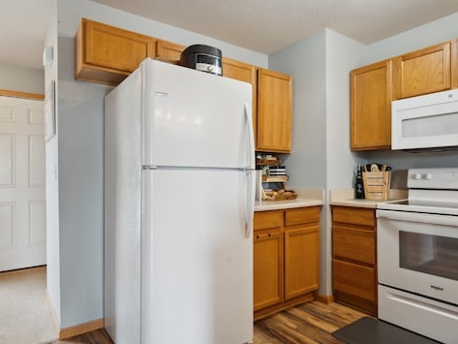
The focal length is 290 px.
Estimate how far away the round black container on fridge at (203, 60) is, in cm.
176.8
